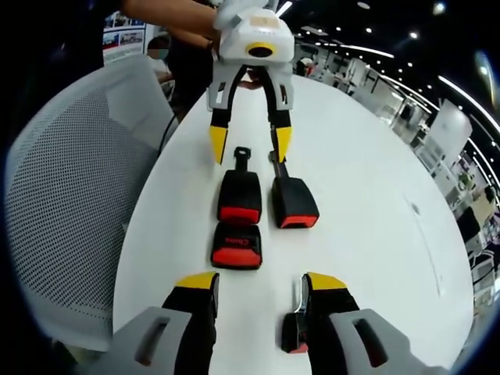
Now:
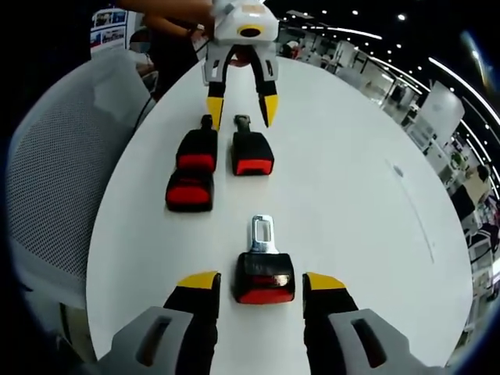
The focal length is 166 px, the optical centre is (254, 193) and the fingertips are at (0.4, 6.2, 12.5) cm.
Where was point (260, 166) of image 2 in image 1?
[305, 221]
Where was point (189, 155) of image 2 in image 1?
[233, 208]
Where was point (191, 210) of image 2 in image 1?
[237, 268]
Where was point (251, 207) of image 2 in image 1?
[295, 263]
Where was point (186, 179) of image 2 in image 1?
[232, 238]
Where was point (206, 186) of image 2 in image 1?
[255, 247]
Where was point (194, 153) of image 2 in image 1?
[239, 205]
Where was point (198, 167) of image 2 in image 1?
[243, 221]
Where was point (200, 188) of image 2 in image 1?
[249, 251]
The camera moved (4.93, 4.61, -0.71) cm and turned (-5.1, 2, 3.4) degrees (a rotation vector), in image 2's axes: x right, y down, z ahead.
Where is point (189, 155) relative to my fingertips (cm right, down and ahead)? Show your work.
Same point in image 1: (233, 208)
Lens distortion: too large to triangulate
Estimated depth ≈ 18.4 cm
Right of the camera ≈ -7.8 cm
Down from the camera ≈ -4.5 cm
Offset = (right, down, depth) - fingertips = (-7.8, -4.5, 18.4) - (0.4, 6.2, 12.5) = (-8.2, -10.7, 5.9) cm
Would closing now pinch that exact spot? no
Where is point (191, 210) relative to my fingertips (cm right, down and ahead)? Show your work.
Same point in image 1: (237, 268)
Lens distortion: small
Without the rotation = (237, 268) rotated by (5.1, -2, -3.4) degrees = (236, 252)
Disparity in x = 236 - 191 = 45 px
Pixels from centre = 236 - 254 = -18 px
Depth = (focal length × move right - pixels from centre × move ahead) / disparity = (166 × 4.93 - (-18) × (-0.71)) / 45 = (818.38 - 12.78) / 45 = 805.6 / 45 = 17.9 cm
Right of the camera ≈ -7.3 cm
Down from the camera ≈ 1.9 cm
Offset = (right, down, depth) - fingertips = (-7.3, 1.9, 17.9) - (0.4, 6.2, 12.5) = (-7.7, -4.3, 5.4) cm
Would closing now pinch that exact spot? no
